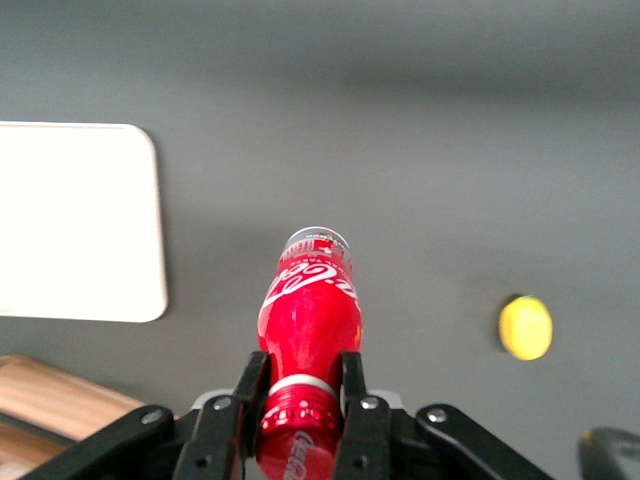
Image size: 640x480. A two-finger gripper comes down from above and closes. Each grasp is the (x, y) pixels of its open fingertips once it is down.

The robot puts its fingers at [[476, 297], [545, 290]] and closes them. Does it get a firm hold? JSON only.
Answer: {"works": false, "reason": "slips"}

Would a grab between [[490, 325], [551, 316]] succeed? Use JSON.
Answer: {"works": true}

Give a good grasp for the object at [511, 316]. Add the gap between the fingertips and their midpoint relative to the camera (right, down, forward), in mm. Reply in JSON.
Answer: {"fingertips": [[501, 348], [543, 299]], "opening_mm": 86, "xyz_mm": [262, 111, 508]}

